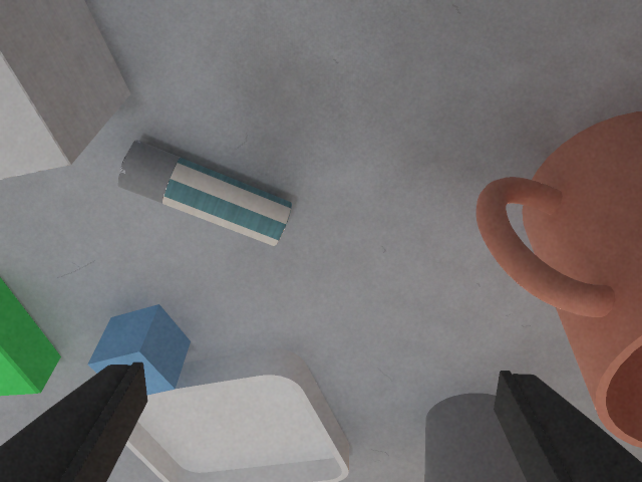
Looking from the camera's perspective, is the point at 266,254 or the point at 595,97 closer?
the point at 595,97

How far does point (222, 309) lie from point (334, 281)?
0.066 m

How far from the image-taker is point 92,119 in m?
0.180

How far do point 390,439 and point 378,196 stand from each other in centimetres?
20.0

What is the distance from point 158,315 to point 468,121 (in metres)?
0.187

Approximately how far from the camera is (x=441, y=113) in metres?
0.205

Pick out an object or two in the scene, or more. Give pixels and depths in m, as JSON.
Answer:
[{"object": "block", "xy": [144, 344], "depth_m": 0.265}, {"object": "battery", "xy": [204, 193], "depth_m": 0.213}, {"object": "mug", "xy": [586, 249], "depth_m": 0.174}]

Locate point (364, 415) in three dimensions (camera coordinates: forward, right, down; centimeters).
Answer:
(34.0, 2.8, 11.3)

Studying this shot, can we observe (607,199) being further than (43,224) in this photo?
No

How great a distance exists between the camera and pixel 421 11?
0.182 m

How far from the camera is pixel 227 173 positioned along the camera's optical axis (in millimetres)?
229

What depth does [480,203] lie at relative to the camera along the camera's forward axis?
177mm

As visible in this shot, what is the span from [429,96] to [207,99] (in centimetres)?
8.8

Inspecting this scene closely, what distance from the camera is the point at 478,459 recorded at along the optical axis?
11.04 inches

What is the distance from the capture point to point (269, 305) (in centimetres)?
28.0

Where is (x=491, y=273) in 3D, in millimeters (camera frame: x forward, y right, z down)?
(256, 84, 16)

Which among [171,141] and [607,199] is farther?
[171,141]

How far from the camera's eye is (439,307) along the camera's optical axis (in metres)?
0.273
